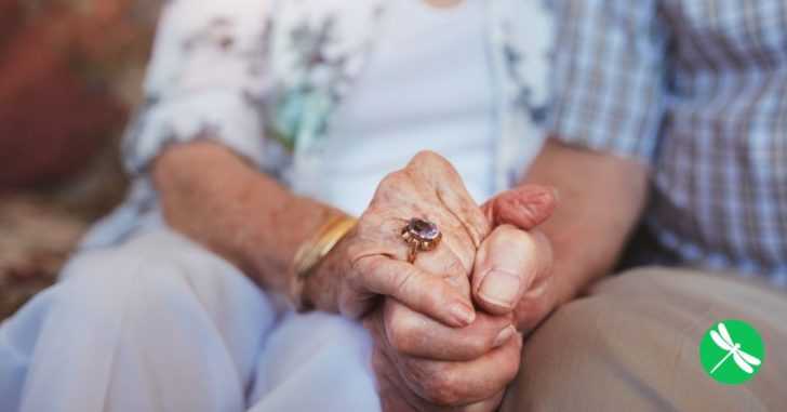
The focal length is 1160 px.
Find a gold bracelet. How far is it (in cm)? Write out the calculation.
Position in the image: (316, 254)
Edge pixels: (290, 294), (342, 215)
Span in the image = sqrt((342 - 290)^2 + (294 - 215)^2) = 95 px
Physical span ≈ 6.3 cm
Distance = focal length * physical span / span in the image = 1160 * 6.3 / 95 = 76.9 cm
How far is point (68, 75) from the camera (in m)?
1.095
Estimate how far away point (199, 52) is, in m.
0.893
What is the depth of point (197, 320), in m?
0.751
